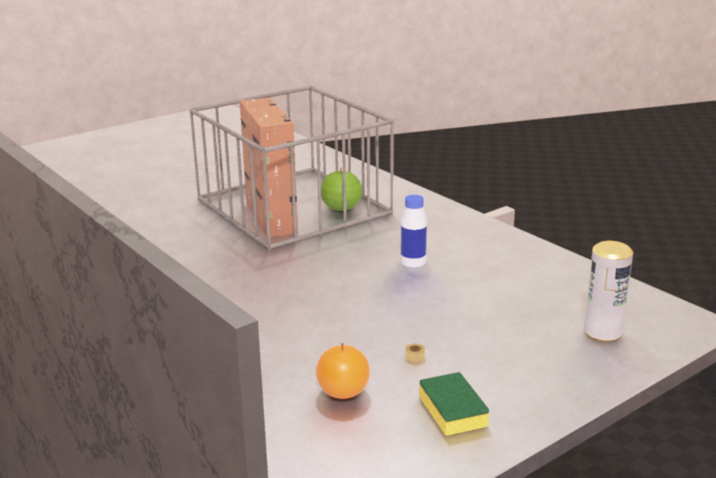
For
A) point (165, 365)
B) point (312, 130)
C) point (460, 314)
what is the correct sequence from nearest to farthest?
point (165, 365), point (460, 314), point (312, 130)

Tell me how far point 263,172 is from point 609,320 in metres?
0.599

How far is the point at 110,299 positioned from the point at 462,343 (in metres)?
0.535

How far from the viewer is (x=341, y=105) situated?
4583 mm

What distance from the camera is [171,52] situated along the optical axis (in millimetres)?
4237

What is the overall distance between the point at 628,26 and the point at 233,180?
3608 mm

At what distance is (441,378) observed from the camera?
1.146 m

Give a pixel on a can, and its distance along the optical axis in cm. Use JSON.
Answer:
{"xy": [608, 290], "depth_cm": 123.5}

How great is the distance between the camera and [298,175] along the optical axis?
6.131 ft

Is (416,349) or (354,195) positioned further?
(354,195)

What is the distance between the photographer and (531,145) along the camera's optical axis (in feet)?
14.914

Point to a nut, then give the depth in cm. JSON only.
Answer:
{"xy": [415, 352], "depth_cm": 122.5}

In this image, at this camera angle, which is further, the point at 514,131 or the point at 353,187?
the point at 514,131

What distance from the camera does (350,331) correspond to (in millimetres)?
1302

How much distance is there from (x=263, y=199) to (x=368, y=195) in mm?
194

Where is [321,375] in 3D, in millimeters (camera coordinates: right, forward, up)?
(-45, 1131, -170)

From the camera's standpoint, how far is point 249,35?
169.62 inches

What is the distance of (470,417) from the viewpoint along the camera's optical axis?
3.550 ft

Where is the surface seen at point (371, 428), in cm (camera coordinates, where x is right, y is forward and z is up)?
(1.6, 109.7, -22.9)
